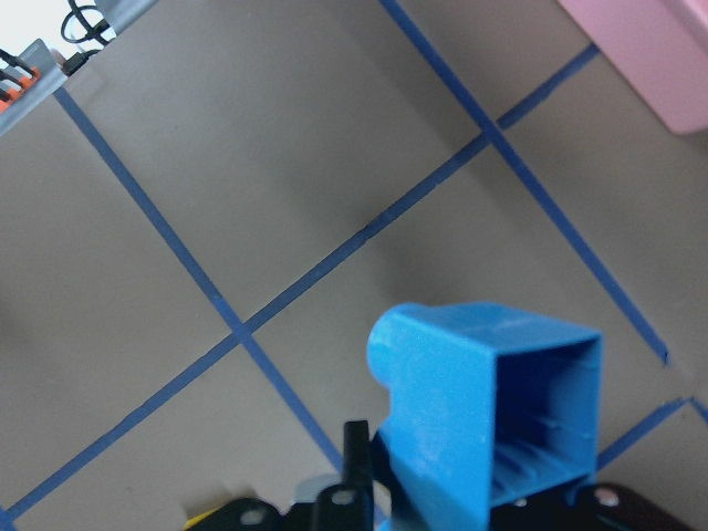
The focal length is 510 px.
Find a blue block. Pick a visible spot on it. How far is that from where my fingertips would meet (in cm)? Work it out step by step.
Where the fingertips would meet: at (396, 451), depth ~ 16.0 cm
Blue block: at (492, 384), depth ~ 10.5 cm
Forward = object depth - fingertip depth = 10.5 - 16.0 = -5.5 cm
Right of the fingertips ~ 1.5 cm
Down from the fingertips ~ -3.4 cm
Total distance = sqrt(forward**2 + right**2 + down**2) = sqrt((-5.5)**2 + 1.5**2 + (-3.4)**2) = 6.6 cm
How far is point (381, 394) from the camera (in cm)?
38.9
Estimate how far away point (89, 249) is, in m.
0.400
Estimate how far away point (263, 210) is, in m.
0.391
